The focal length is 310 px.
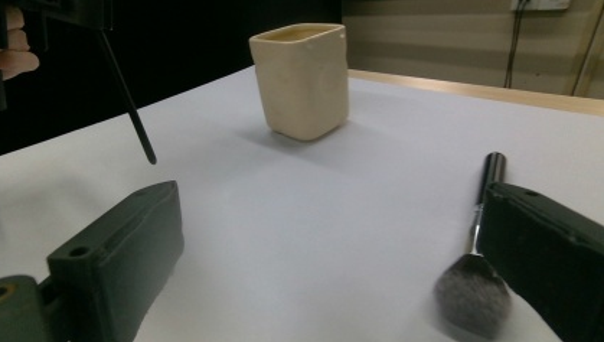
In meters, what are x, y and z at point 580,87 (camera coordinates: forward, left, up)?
(1.150, -1.024, 0.308)

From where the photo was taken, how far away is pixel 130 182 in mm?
328

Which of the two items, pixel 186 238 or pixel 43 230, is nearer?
pixel 186 238

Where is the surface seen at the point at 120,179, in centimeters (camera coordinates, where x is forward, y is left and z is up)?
(33.7, 19.7, -0.9)

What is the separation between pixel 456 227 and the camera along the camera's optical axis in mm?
217

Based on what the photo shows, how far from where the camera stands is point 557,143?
0.28m

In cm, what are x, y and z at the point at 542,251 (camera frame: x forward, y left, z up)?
(6.9, -5.3, -1.8)

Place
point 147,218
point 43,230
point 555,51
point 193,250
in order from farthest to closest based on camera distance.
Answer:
point 555,51
point 43,230
point 193,250
point 147,218

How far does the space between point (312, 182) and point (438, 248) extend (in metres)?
0.12

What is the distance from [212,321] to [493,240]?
0.16 meters

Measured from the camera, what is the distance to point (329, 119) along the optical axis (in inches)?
13.58

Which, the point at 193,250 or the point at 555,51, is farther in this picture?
the point at 555,51

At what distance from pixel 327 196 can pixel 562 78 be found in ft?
4.48

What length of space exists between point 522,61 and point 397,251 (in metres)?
1.37

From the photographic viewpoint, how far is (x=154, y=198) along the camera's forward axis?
0.07 metres

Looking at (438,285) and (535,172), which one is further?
(535,172)

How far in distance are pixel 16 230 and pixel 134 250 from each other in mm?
321

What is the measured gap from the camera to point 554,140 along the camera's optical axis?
0.942 ft

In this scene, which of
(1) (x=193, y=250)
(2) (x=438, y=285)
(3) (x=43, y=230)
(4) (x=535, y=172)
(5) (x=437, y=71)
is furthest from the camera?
(5) (x=437, y=71)

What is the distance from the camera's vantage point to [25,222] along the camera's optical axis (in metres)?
0.29

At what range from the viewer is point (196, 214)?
0.27m

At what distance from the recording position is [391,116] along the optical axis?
378 millimetres

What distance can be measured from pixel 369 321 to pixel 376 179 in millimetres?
133
